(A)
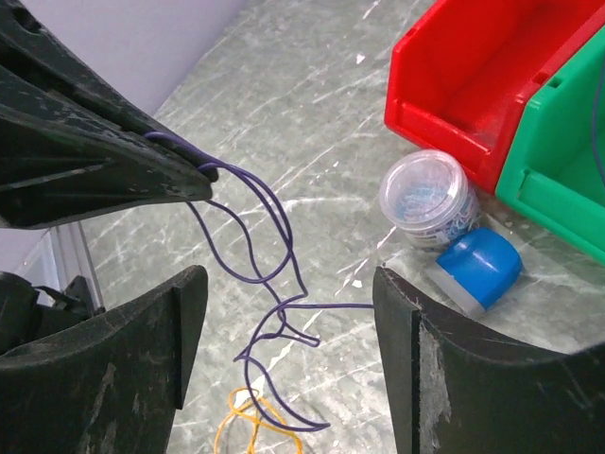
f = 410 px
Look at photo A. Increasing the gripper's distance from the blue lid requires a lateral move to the left.
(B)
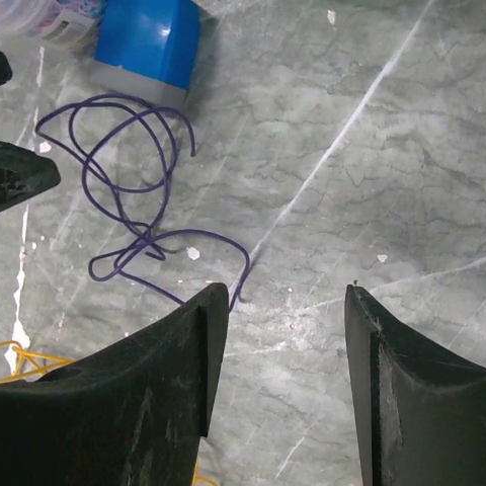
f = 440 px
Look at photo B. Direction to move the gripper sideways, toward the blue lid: left.
